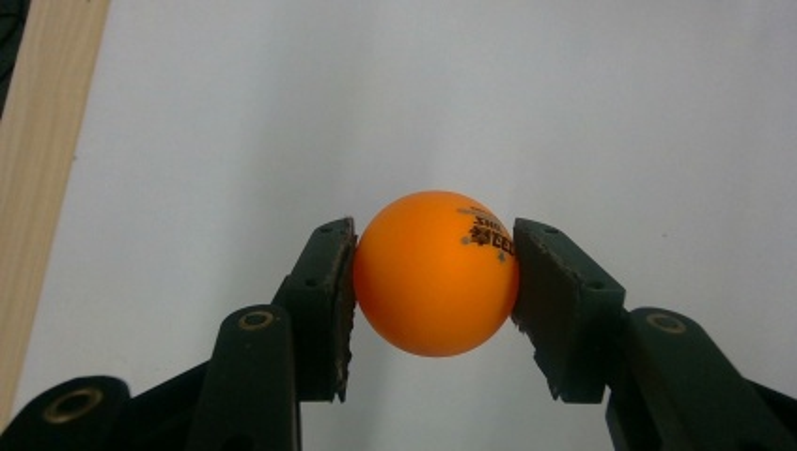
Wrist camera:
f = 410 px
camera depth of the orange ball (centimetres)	7.5
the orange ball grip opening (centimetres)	3.4
